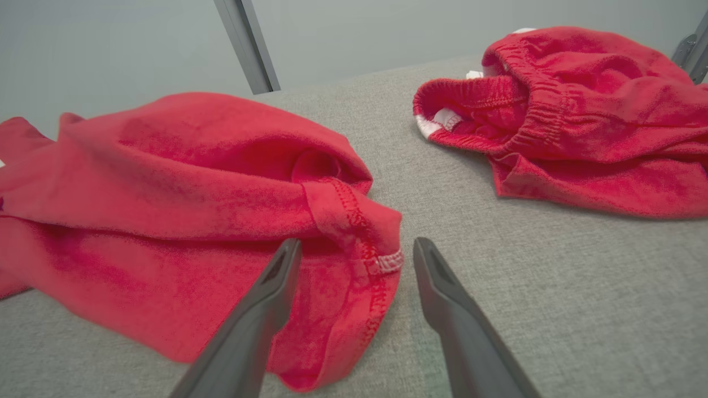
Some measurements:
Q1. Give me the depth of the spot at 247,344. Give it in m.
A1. approximately 0.062 m

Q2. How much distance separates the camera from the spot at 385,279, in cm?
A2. approximately 10.1 cm

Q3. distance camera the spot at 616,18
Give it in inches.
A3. approximately 23.9 in

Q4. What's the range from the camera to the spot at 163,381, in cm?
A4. approximately 11.0 cm

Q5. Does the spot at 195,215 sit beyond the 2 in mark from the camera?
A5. yes

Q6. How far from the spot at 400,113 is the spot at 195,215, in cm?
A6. approximately 18.3 cm

